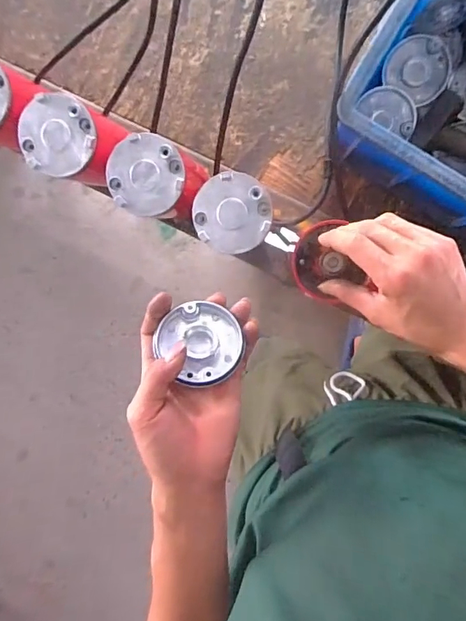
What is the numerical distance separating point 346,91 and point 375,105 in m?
0.137

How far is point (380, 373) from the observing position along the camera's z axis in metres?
0.585

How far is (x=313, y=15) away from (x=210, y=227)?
1.087 ft

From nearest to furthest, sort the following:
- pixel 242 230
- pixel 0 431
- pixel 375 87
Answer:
pixel 242 230 → pixel 375 87 → pixel 0 431

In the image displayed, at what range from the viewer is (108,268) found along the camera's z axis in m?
1.519

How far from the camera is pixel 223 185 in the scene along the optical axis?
412mm

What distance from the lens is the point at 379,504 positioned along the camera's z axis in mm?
337

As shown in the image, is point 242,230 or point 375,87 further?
point 375,87

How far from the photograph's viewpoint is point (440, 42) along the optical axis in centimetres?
50.8

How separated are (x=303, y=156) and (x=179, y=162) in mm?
218

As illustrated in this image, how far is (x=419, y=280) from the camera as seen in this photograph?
34.5 cm

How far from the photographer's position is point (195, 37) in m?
0.558

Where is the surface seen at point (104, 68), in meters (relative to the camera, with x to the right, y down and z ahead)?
(-0.168, -0.316, 0.577)

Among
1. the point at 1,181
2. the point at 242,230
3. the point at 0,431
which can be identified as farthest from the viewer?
the point at 0,431

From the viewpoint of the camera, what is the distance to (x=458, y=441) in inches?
15.89

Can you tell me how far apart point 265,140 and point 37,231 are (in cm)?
112.9

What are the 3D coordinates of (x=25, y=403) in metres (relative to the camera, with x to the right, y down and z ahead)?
(-0.730, 0.327, 1.559)

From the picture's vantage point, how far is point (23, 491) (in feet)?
5.376

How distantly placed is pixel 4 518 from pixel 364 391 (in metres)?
1.639

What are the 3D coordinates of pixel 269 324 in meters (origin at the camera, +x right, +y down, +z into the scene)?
(0.117, 0.046, 1.417)

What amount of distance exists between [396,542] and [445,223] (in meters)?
0.399

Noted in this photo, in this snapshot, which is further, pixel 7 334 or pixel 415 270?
pixel 7 334

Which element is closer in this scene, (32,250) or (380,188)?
(380,188)
